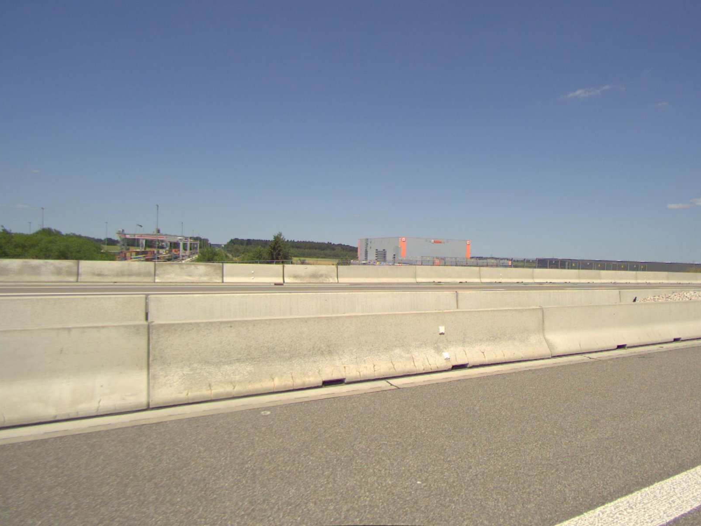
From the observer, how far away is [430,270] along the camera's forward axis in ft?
102

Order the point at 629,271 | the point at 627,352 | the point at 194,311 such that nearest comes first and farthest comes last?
the point at 194,311
the point at 627,352
the point at 629,271

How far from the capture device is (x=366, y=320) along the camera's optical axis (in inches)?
224

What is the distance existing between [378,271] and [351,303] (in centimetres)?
2126

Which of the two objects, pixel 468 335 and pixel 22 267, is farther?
pixel 22 267

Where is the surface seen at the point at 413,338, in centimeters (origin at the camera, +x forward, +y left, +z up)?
(599, -90, -101)

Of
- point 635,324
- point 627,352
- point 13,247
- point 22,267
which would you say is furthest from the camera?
point 13,247

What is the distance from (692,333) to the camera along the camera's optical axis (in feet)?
30.2

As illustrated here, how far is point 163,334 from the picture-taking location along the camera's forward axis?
4.60 metres

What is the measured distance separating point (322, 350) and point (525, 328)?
366cm

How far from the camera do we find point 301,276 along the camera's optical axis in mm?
27107

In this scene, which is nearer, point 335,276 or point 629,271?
point 335,276

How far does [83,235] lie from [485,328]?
303 ft

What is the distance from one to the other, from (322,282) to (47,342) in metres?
21.8

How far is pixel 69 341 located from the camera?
426 cm

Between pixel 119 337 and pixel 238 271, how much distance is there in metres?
21.8

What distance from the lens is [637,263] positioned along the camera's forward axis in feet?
151

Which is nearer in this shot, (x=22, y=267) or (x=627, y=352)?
(x=627, y=352)

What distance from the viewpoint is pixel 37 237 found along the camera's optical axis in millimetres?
68228

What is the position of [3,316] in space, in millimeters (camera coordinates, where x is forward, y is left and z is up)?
(5947, 4529, -670)

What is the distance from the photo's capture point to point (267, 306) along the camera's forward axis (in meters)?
7.49

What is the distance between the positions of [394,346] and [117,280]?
70.5 feet

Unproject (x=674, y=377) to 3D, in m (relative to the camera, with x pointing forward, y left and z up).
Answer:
(5.75, -4.53, -1.53)
